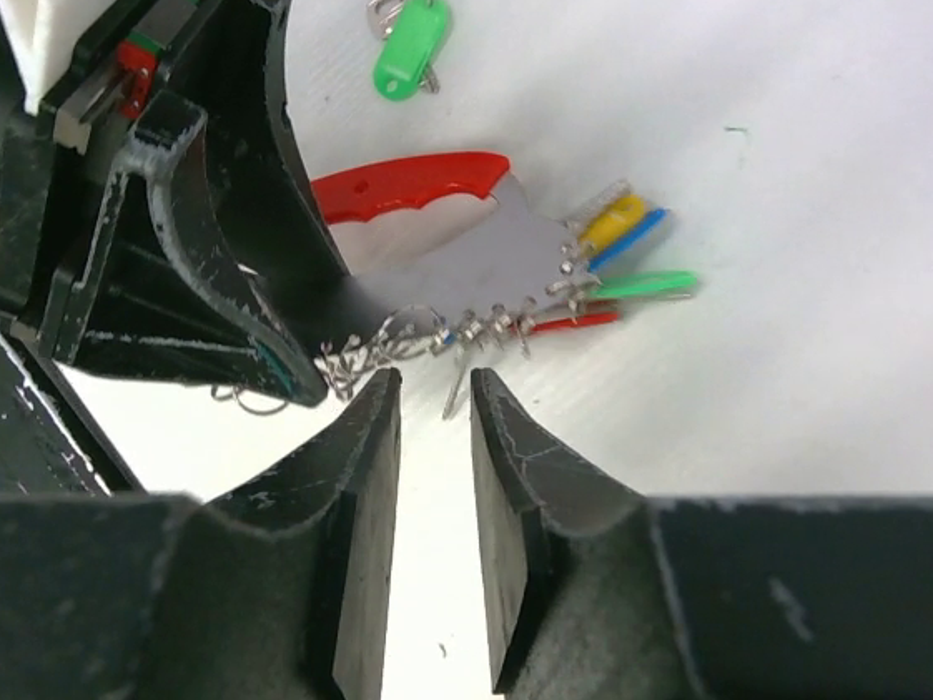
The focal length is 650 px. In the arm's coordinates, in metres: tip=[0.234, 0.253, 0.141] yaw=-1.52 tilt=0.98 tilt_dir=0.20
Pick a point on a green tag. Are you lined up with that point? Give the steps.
Green tag: pixel (413, 45)
Going straight down, the gripper lands at: (501, 368)
Offset right in the picture ≈ -0.038 m
Offset up in the picture ≈ 0.140 m
Picture right, in the arm's axes = (cos(yaw), sin(yaw)) = (cos(-1.52), sin(-1.52)) = (0.051, -0.999)
Picture up, in the arm's axes = (-sin(yaw), cos(yaw)) = (0.999, 0.051)
Move = offset right · picture right + offset up · picture up = -0.038 · (0.051, -0.999) + 0.140 · (0.999, 0.051) = (0.138, 0.045) m
Target = tip + move = (0.234, 0.253) + (0.138, 0.045) = (0.372, 0.298) m
Length of the move = √(0.138² + 0.045²) = 0.145 m
Lined up (within 0.02 m)? 0.145 ≥ 0.02, so no
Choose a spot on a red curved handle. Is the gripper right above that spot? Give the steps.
Red curved handle: pixel (368, 192)
Going straight down, the gripper lands at: (501, 368)
Offset right in the picture ≈ -0.049 m
Offset up in the picture ≈ 0.070 m
Picture right, in the arm's axes = (cos(yaw), sin(yaw)) = (cos(-1.52), sin(-1.52)) = (0.051, -0.999)
Picture up, in the arm's axes = (-sin(yaw), cos(yaw)) = (0.999, 0.051)
Move = offset right · picture right + offset up · picture up = -0.049 · (0.051, -0.999) + 0.070 · (0.999, 0.051) = (0.067, 0.053) m
Target = tip + move = (0.234, 0.253) + (0.067, 0.053) = (0.301, 0.306) m
Length of the move = √(0.067² + 0.053²) = 0.085 m
Lined up (within 0.02 m)? 0.085 ≥ 0.02, so no
